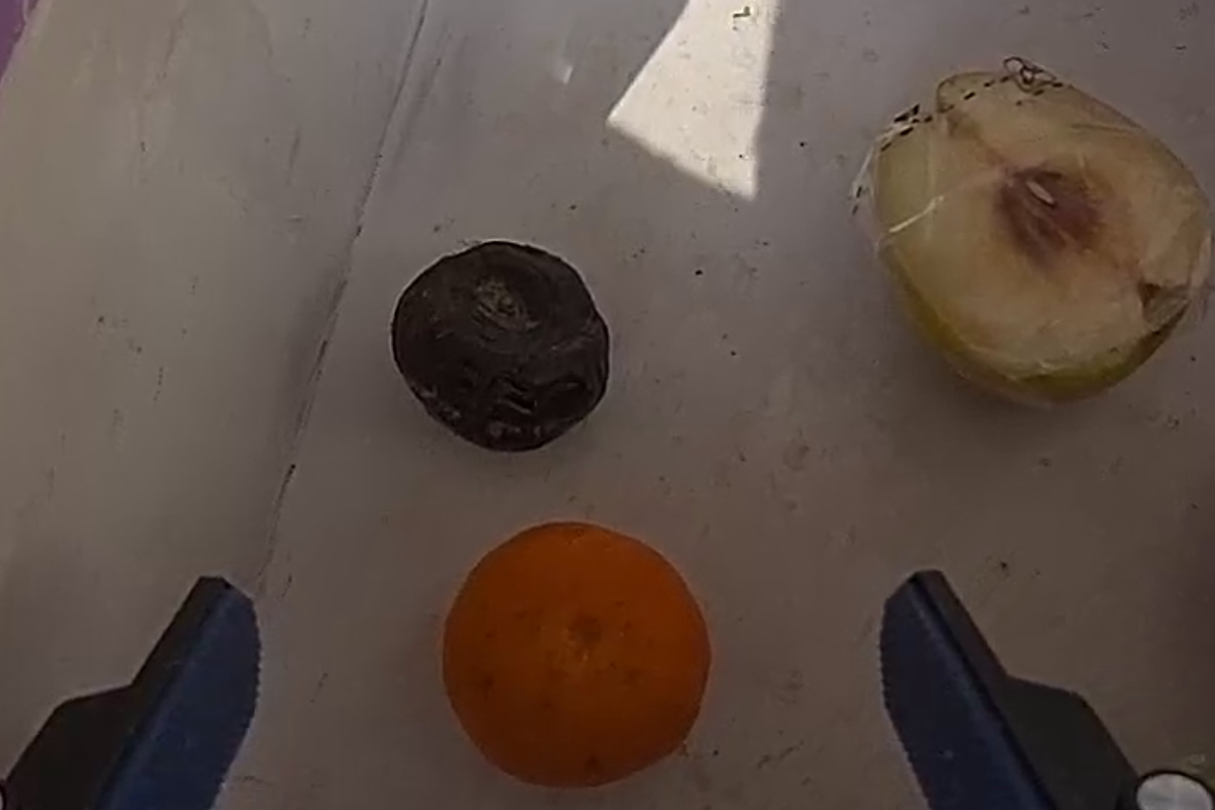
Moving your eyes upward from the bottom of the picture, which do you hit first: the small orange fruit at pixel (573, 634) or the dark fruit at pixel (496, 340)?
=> the small orange fruit
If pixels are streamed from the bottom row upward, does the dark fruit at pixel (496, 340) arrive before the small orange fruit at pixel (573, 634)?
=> no
